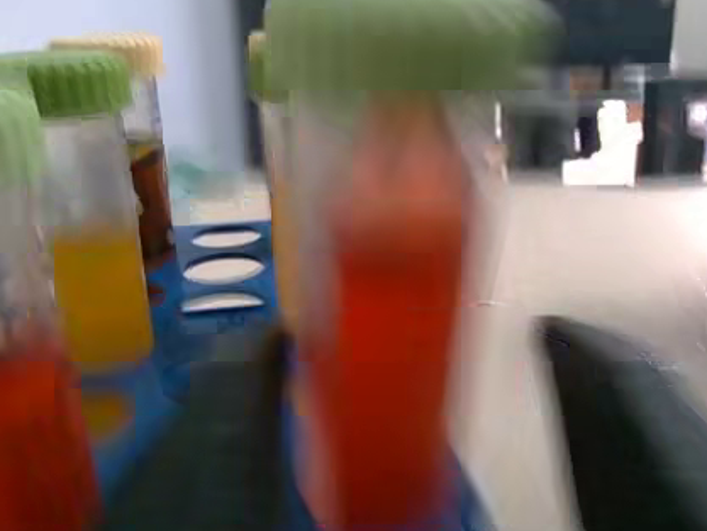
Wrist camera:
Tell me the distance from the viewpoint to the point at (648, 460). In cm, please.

About 6.6 cm

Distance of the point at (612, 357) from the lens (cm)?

About 8.2 cm

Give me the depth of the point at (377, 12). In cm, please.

About 7.4 cm

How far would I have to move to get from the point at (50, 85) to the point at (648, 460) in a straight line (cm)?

About 12.1 cm

